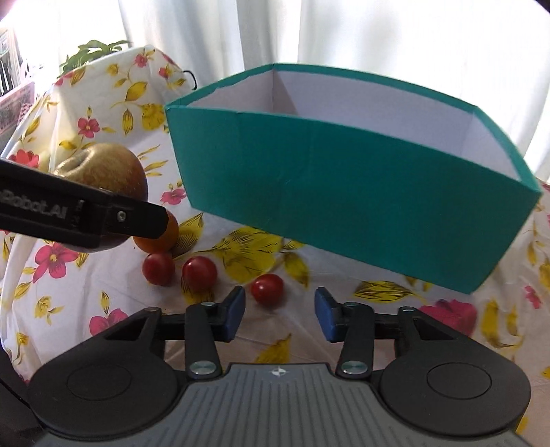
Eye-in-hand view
- true distance the surface at <354, 134> to the surface at <103, 82>: 44.4 cm
- the green plant at <92, 51> observed depth: 44.5 cm
- the surface at <318, 194> ↔ the green plant at <92, 51> distance: 78.9 cm
- lens-to-surface at <443, 71> distance: 30.8 cm
- how much farther the surface at <107, 128> is than the surface at <454, 106>: 10.4 cm
- excess range of the surface at <215, 29> relative to the surface at <318, 194>: 24.9 cm
- nearer the camera, the surface at <354, 134> or the surface at <103, 82>: the surface at <354, 134>
